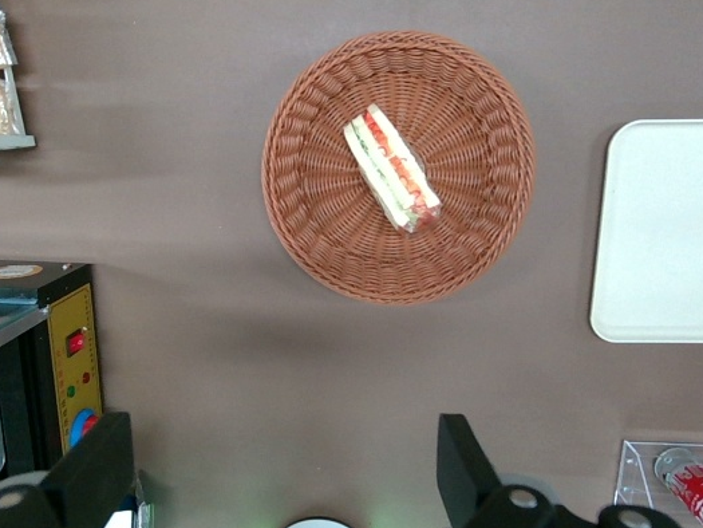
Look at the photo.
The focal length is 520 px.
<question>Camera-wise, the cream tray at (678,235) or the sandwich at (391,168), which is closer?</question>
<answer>the sandwich</answer>
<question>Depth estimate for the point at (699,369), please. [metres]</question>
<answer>0.672 metres</answer>
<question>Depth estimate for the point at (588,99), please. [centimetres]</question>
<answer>59.6 centimetres</answer>
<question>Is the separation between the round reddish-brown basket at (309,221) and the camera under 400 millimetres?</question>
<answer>no</answer>
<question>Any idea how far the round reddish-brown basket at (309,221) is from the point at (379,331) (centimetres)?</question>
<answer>16.8 centimetres</answer>
